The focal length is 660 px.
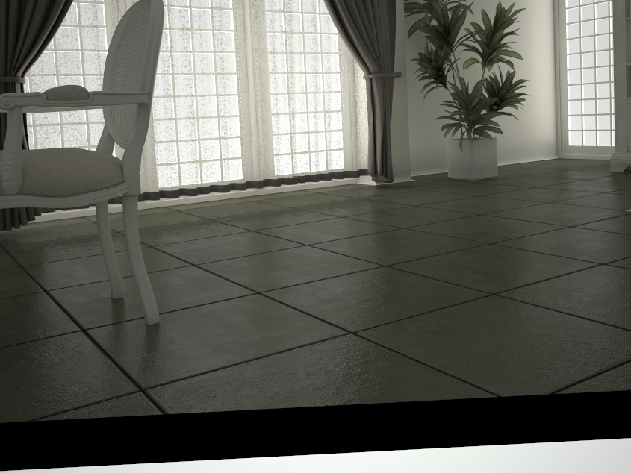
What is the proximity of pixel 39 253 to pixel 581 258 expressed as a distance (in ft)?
8.50

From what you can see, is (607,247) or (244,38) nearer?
(607,247)

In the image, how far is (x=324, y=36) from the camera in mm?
5163

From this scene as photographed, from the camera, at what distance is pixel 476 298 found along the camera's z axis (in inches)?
86.9

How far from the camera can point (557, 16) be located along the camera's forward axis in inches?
280

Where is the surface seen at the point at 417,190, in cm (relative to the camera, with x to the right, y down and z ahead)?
(80, -36, 518)

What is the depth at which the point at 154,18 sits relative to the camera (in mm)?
2004

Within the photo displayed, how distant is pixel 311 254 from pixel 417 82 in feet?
12.1

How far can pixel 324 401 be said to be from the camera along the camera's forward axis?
1.51 m

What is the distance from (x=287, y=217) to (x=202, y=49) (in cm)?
147

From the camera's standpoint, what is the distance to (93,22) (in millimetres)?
4209

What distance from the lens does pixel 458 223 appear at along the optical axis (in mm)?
3626

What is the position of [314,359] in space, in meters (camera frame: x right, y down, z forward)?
(0.00, 0.32, 1.75)

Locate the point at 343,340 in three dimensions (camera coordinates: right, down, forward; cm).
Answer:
(8, 29, 189)

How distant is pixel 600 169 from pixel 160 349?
17.1 feet

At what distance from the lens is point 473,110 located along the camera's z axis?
560 cm

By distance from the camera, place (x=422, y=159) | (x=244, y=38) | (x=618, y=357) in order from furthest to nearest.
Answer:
(x=422, y=159) → (x=244, y=38) → (x=618, y=357)

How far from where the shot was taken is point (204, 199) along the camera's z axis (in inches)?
203

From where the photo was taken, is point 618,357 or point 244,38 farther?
point 244,38

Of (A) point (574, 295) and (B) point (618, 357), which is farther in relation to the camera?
(A) point (574, 295)

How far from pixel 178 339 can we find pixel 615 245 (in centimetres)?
194

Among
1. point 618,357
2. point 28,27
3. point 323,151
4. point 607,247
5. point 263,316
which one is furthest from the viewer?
point 323,151

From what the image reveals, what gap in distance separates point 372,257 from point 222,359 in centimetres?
125
